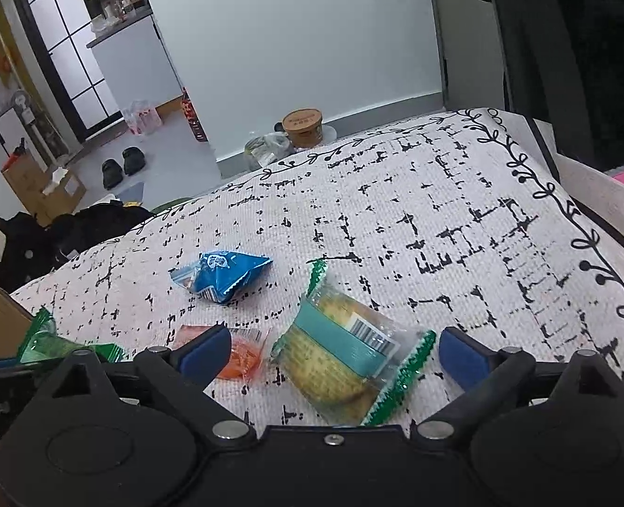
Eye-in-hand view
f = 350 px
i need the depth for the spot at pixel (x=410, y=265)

Its depth is about 20.2cm.

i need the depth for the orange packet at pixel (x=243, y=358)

Its depth is about 18.9cm.

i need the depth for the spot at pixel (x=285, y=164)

Its depth is about 32.0cm.

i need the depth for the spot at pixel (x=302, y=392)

Its depth is about 15.8cm.

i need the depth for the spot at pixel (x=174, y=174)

Its depth is about 149.9cm.

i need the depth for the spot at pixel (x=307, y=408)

Its depth is about 16.4cm.

